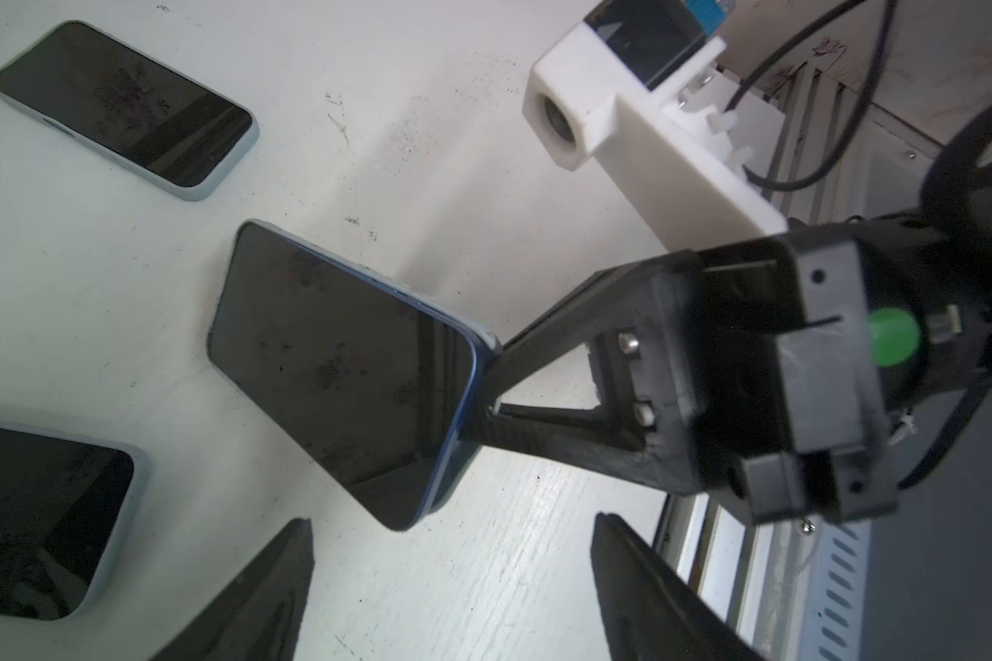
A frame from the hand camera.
Query: From the camera's view, which side of the gripper, left or right, is opposite the side the phone @ [90, 86] is on?
A: right B: left
Result: A
Query: Would the grey case @ [197, 191] be on the right or left hand side of a person facing the camera head-on?
A: left B: right
Result: B
Query: From the camera's own point of view, is the phone @ [90, 86] toward its left or right?
A: right B: left
Result: B
